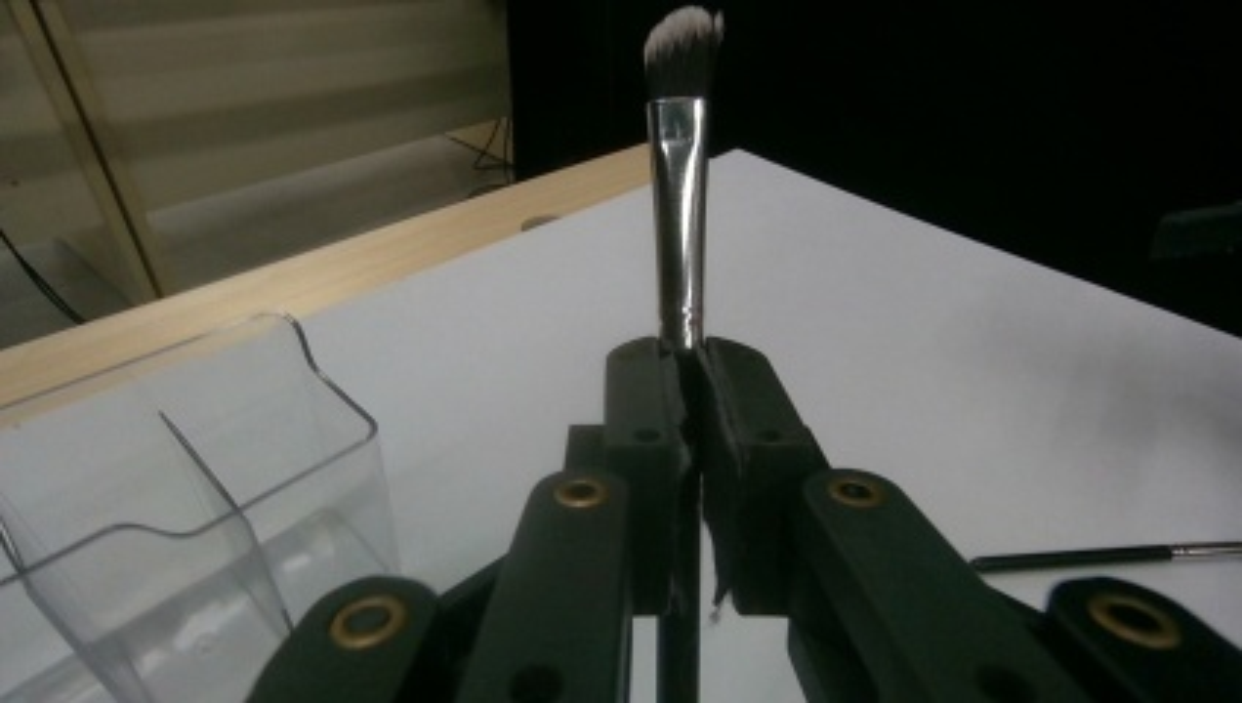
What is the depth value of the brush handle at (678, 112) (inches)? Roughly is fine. The brush handle at (678, 112) lies at roughly 4 inches from the camera.
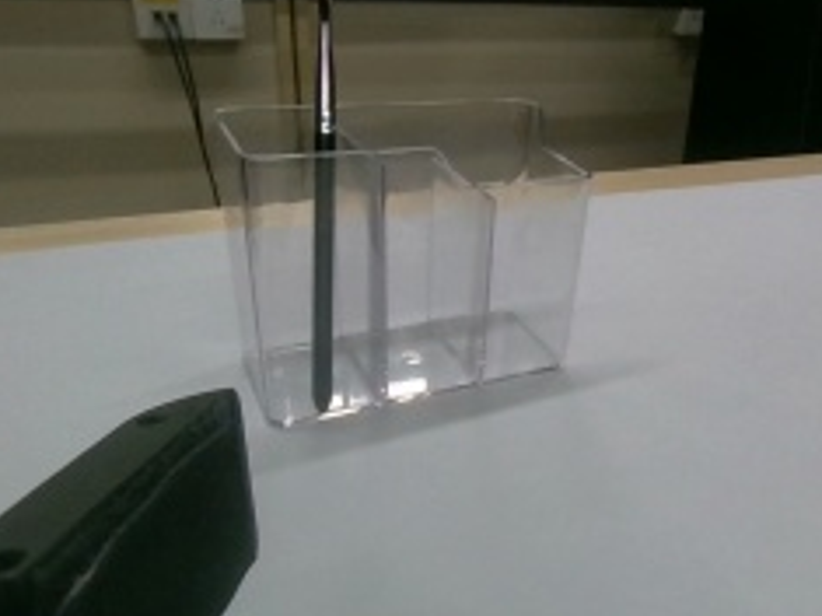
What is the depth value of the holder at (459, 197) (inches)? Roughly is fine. The holder at (459, 197) lies at roughly 10 inches from the camera.
